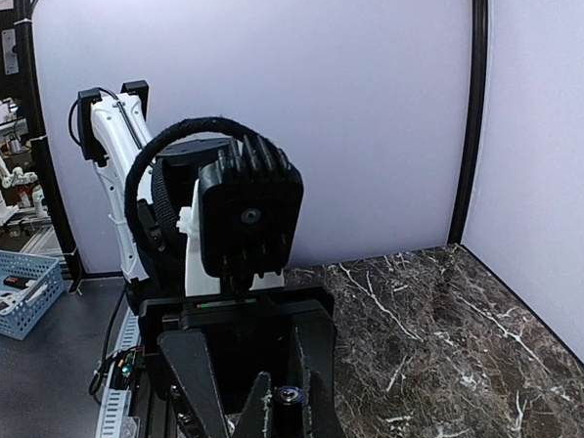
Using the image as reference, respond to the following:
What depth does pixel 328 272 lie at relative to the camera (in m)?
0.756

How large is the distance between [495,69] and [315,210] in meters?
0.565

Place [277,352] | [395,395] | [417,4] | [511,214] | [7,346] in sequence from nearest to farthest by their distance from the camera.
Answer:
1. [277,352]
2. [395,395]
3. [7,346]
4. [417,4]
5. [511,214]

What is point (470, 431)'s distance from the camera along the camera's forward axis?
1.228 feet

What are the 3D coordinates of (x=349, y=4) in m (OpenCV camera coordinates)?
(0.121, -0.443, 0.589)

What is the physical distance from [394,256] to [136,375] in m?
0.634

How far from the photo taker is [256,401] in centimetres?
7.5

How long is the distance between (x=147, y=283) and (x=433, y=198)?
720mm

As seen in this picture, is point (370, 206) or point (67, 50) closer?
point (67, 50)

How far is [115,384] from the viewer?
455 mm

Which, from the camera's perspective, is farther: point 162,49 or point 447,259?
point 447,259

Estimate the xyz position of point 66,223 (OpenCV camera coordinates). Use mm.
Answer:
(-520, 11, 652)

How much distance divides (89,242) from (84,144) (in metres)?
0.407

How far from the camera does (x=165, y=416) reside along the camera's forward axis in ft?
1.355

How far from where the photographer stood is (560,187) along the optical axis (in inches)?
20.46

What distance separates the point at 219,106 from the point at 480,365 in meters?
0.689

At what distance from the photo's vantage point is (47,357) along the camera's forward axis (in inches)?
19.05

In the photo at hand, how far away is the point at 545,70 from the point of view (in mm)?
500

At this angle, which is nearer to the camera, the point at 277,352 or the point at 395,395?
the point at 277,352

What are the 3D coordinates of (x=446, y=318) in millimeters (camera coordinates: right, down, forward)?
(306, 197, 597)

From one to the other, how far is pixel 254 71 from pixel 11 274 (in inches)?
31.97

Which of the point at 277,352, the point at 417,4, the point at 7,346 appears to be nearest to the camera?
the point at 277,352

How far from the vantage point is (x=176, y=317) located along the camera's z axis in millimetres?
148
